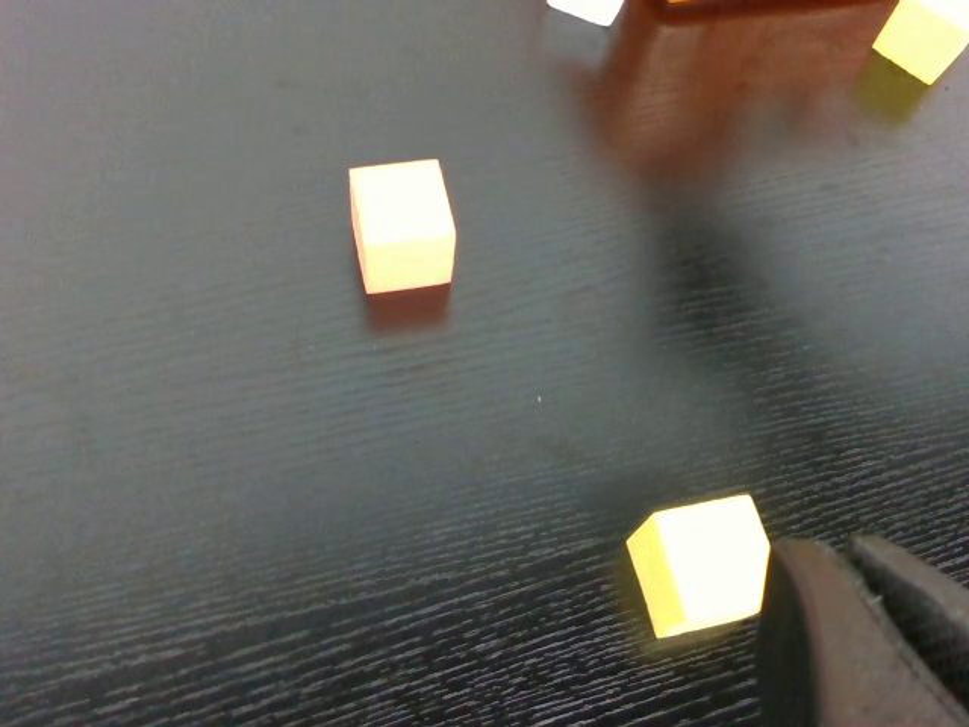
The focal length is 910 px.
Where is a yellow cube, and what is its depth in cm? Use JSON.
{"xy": [700, 565], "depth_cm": 30.7}
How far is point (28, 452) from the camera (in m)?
0.339
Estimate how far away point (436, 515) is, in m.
0.341
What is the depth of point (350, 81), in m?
0.439
